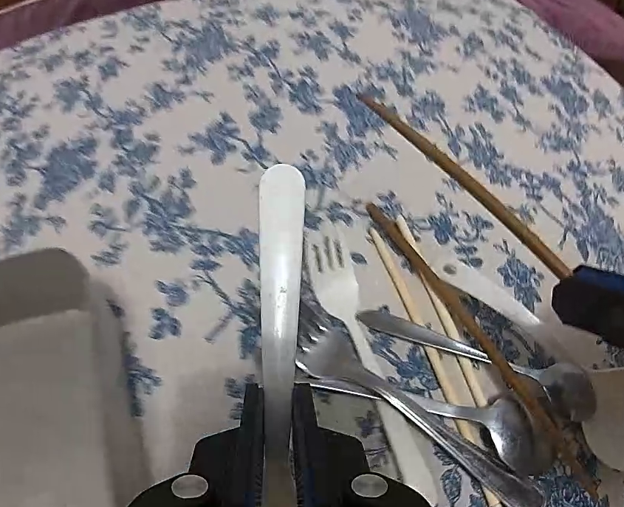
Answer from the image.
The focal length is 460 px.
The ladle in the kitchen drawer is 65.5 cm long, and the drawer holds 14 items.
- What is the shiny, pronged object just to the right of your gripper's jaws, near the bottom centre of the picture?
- It is a metal fork.
- I'm trying to tell which is farther from the camera, the surface at 300,234 or the surface at 606,123. Answer in a sentence.
- I think the surface at 606,123.
- depth of the white spoon at 281,256
Answer in a sentence.
- It's 12.8 cm away.
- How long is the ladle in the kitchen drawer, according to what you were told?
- 65.5 cm
- the depth at the surface at 410,277? Answer in a sentence.
- It's roughly 25.2 cm from the lens.
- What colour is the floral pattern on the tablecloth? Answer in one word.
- Blue
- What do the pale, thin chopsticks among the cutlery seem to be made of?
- Wood or bamboo
